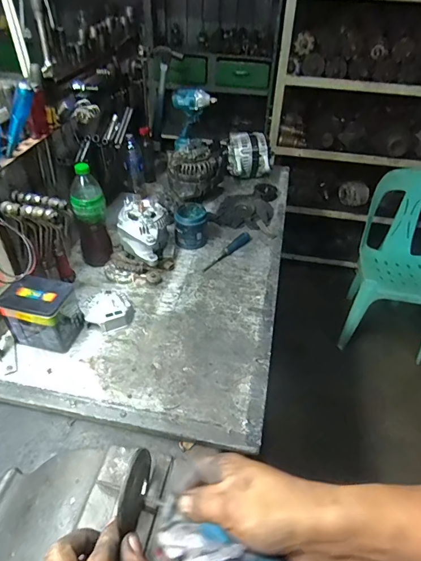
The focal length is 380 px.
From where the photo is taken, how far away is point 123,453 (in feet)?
1.355

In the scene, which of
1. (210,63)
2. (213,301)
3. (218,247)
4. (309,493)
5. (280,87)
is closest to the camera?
(309,493)

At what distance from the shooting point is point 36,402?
2.424 ft

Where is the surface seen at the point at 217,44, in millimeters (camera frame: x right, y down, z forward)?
(38, -1254, 1993)

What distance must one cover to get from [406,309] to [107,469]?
5.675 feet

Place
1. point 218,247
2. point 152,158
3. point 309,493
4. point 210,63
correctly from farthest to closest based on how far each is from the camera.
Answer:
point 210,63 > point 152,158 > point 218,247 > point 309,493

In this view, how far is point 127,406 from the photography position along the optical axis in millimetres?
722

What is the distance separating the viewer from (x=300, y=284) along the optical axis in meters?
2.134

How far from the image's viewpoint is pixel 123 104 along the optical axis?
1170mm

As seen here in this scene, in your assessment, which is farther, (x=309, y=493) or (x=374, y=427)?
(x=374, y=427)

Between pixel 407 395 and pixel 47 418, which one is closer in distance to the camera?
pixel 47 418

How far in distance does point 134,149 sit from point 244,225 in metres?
0.414

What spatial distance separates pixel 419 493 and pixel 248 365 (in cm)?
49.9

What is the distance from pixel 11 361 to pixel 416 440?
1815 millimetres

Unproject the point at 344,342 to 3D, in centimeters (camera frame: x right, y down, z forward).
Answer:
(71.5, 33.1, 200.5)

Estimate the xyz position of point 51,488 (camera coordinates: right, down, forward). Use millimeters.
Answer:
(-171, 225, 405)

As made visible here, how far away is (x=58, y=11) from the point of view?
74.79 inches

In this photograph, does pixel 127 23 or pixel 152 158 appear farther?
pixel 152 158

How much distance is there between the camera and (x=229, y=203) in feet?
4.037

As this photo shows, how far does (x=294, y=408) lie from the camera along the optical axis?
6.814 ft

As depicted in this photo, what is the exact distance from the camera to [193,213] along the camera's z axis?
1.096m

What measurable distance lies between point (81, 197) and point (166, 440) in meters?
0.570

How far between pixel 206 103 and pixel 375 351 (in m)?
1.467
